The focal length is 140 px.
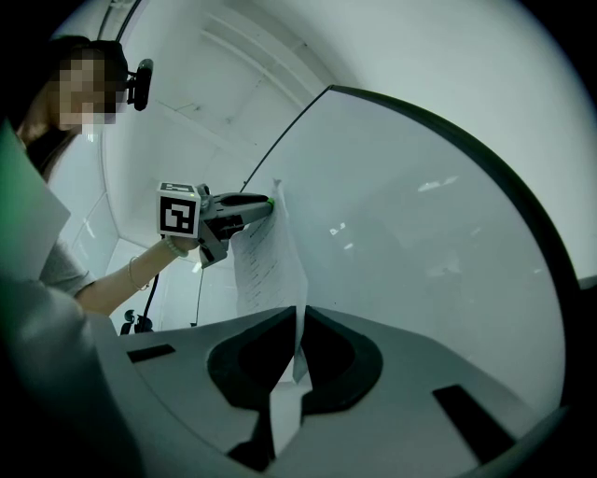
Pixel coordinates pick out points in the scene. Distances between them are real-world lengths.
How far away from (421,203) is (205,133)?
2804 millimetres

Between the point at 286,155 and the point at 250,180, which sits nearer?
the point at 286,155

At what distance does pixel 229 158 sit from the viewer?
7.153 feet

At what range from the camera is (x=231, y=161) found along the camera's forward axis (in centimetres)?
225.1

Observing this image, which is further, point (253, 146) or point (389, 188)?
point (253, 146)

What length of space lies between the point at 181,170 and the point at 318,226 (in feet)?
10.840

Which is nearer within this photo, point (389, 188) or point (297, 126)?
point (389, 188)

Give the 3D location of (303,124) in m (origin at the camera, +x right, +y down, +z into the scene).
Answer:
(0.009, -0.288, 0.307)

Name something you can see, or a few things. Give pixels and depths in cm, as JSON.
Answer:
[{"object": "paper", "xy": [267, 257], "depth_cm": 22.0}]

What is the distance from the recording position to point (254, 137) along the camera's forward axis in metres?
1.978

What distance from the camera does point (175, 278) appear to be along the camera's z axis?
216.4cm

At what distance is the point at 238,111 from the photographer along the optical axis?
1.567 m

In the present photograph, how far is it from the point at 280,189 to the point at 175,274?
321.4cm

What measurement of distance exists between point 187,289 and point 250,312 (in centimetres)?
308.9

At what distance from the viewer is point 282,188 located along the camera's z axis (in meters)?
0.261

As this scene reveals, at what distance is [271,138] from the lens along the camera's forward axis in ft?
6.687

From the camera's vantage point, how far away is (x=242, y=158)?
7.328 ft

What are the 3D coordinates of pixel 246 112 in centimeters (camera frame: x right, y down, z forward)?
(-79.3, -184.1, 161.2)
